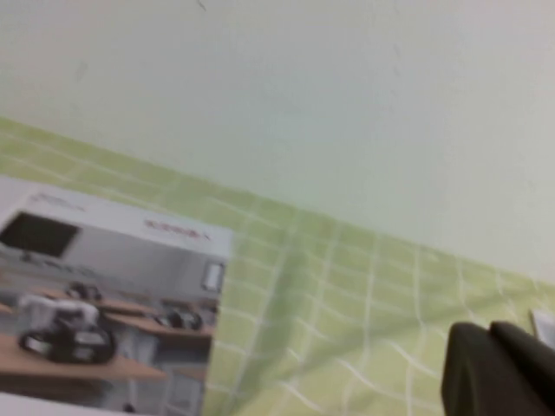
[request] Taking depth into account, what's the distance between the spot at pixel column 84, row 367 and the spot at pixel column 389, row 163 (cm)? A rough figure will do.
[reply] 36
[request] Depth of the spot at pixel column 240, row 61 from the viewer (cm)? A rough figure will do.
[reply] 52
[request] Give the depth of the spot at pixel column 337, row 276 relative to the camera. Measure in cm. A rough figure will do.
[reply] 50
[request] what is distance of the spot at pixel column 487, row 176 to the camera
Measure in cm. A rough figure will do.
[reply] 54
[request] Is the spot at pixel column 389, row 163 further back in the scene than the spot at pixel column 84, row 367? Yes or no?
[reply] Yes.
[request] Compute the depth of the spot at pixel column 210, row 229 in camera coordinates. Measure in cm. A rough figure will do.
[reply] 50
